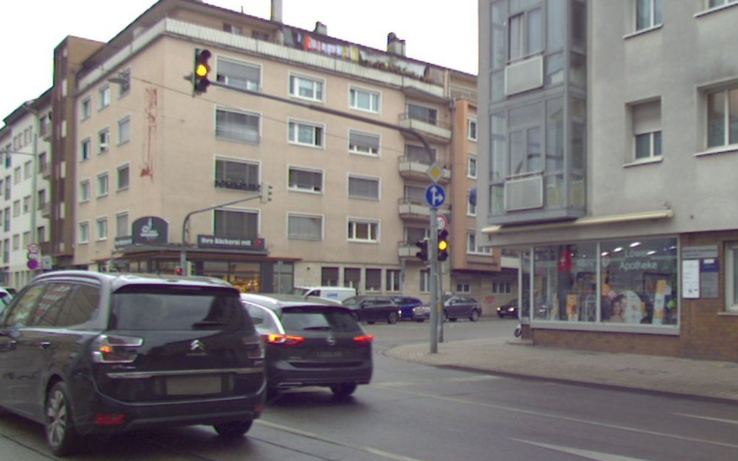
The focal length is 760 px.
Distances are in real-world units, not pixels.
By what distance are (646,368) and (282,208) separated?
33.6 metres

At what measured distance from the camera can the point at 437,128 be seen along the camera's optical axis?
179 feet

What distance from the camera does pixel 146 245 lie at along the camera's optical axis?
41.1 meters

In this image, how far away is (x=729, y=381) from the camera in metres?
12.2

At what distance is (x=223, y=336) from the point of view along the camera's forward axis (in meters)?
7.06

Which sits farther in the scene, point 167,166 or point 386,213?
point 386,213

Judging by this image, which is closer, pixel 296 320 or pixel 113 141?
pixel 296 320

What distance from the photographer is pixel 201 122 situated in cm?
4394

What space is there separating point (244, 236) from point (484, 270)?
18.8 meters

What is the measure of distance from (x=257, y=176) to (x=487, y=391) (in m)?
35.3

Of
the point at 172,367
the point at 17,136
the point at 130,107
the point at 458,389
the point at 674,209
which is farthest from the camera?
the point at 17,136

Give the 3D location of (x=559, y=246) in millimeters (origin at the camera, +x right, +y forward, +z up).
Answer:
(5092, 19680, -409)

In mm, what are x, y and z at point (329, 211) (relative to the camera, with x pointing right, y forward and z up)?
(-2374, 48202, 1131)

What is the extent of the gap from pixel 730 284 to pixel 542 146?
5641 mm

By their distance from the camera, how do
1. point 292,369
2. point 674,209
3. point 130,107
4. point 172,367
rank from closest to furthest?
point 172,367 → point 292,369 → point 674,209 → point 130,107

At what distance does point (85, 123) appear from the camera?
55158mm

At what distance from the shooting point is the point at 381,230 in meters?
50.4

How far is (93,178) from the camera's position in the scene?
5272cm

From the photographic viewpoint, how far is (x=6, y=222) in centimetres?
7685

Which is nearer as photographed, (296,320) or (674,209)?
(296,320)

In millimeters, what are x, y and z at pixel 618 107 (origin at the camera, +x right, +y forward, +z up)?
(5888, 17435, 2819)

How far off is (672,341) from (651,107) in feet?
17.2

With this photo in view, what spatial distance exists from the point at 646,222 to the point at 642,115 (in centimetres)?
252
